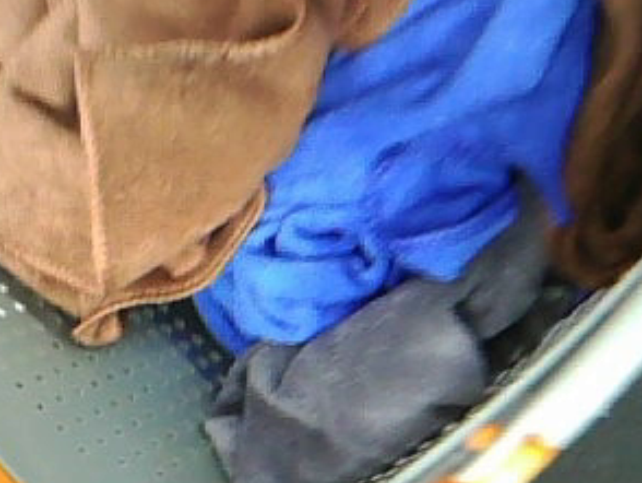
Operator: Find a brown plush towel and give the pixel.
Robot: (123, 68)
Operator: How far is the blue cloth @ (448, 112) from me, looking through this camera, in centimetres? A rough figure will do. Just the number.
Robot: 31
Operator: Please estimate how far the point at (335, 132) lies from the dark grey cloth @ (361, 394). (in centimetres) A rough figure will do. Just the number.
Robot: 8
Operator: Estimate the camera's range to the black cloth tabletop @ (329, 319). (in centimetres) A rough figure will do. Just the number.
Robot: Not in view
